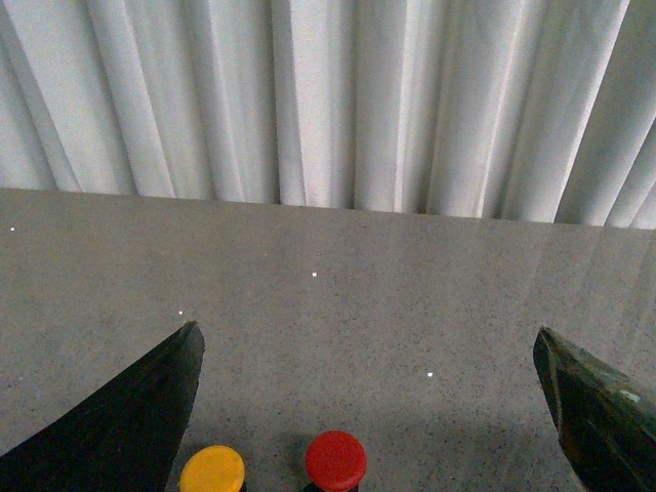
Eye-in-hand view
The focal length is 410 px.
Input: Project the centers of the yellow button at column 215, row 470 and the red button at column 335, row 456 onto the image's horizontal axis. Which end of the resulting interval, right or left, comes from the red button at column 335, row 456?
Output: Right
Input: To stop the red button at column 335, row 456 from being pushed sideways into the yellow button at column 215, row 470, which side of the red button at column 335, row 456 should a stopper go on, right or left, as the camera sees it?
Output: Left
